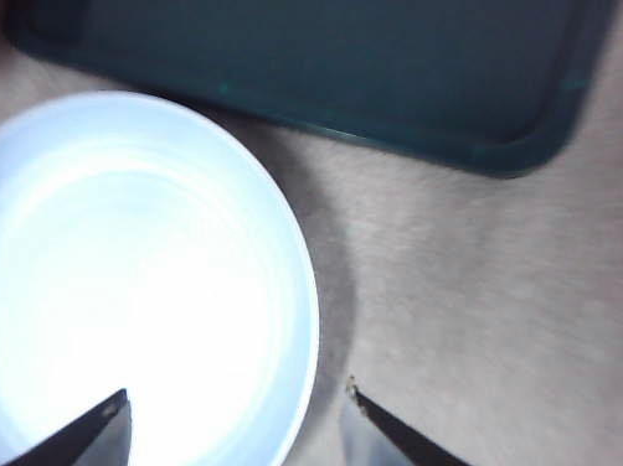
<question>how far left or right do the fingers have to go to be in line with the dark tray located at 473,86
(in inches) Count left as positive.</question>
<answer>-3.6</answer>
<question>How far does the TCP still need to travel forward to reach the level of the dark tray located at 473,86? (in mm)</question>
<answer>116</answer>
